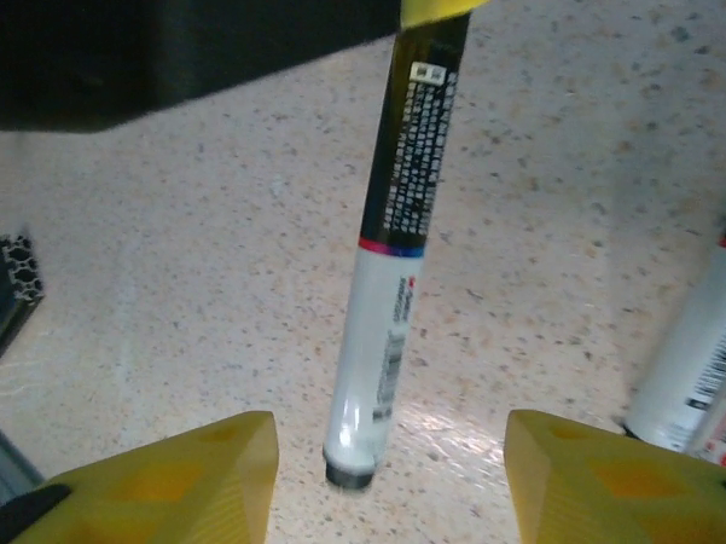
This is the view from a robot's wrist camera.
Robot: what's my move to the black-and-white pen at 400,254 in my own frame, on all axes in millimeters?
Should be 2 millimeters to the right, 27 millimeters up and 26 millimeters forward.
